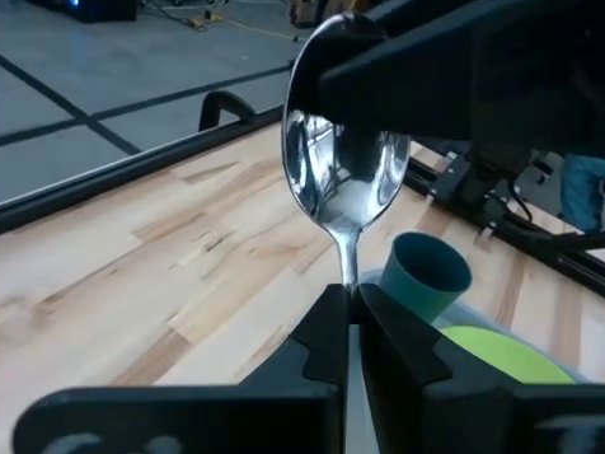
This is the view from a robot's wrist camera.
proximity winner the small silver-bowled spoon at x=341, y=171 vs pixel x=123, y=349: small silver-bowled spoon at x=341, y=171
